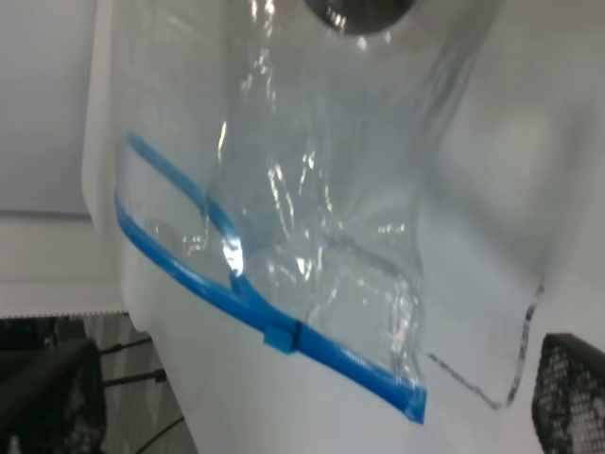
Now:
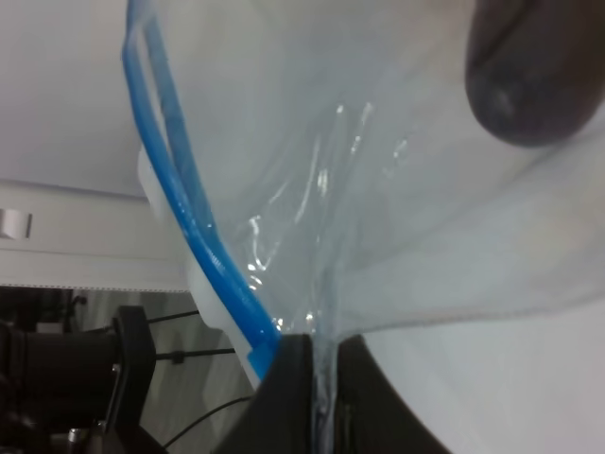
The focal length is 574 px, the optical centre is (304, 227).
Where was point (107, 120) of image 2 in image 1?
[47, 139]
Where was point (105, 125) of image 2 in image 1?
[46, 144]
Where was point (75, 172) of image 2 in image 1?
[24, 194]
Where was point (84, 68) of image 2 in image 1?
[16, 89]
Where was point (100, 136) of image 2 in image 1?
[43, 156]
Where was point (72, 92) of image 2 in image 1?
[7, 114]
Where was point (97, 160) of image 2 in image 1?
[44, 180]
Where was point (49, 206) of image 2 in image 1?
[7, 231]
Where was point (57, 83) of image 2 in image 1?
out of view
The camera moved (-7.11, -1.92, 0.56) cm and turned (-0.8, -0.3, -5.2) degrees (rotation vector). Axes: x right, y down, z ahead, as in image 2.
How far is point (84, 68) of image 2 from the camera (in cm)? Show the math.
Match in image 1: (16, 89)
Lens distortion: small
Without the rotation = (16, 89) rotated by (0.8, 0.3, 5.2) degrees = (33, 55)
Parallax in x = 33 - 84 = -51 px
Pixels from centre = 33 - 304 = -271 px
Depth = (focal length * move right - pixels from centre * move ahead) / parallax = (574 * (-7.11) - (-271) * 0.56) / (-51) = (-4081.14 - (-151.76)) / (-51) = -3929.38 / (-51) = 77.0 cm
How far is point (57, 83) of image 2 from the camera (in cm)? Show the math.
Match in image 1: out of view, so can't triangulate
Depth by eye ~ 79.9 cm
